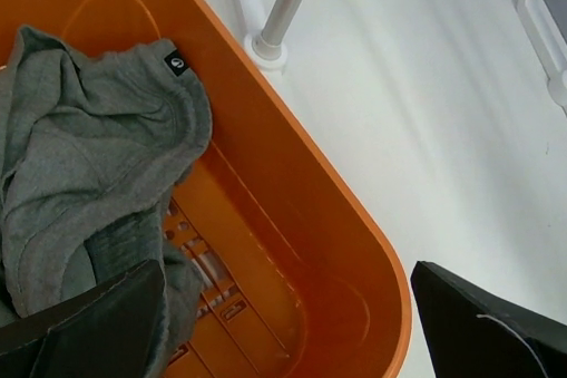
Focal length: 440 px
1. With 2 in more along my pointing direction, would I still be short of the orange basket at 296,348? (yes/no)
yes
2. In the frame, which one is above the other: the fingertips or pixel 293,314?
the fingertips
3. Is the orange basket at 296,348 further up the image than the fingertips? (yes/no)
no
